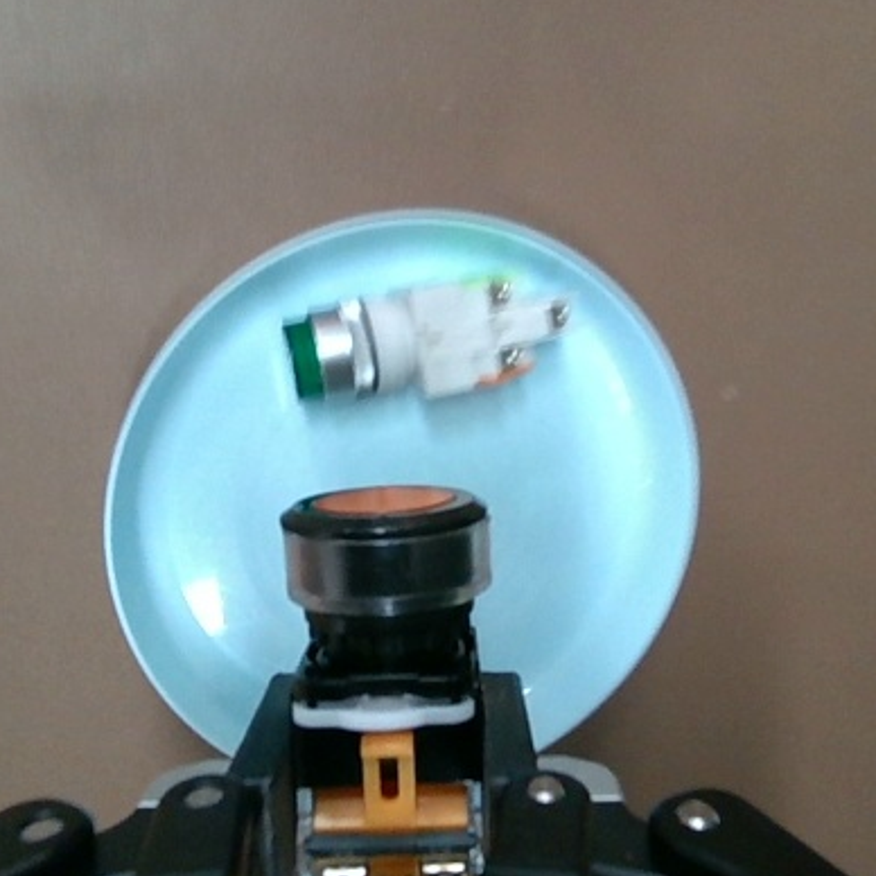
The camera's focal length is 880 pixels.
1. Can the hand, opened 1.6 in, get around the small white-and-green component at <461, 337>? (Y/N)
Y
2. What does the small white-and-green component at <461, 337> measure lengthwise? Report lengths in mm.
79 mm
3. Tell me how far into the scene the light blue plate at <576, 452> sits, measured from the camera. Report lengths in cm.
29.1 cm
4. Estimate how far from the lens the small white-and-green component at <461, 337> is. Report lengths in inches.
9.5 in
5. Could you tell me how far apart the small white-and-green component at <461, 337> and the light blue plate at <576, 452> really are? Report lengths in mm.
72 mm
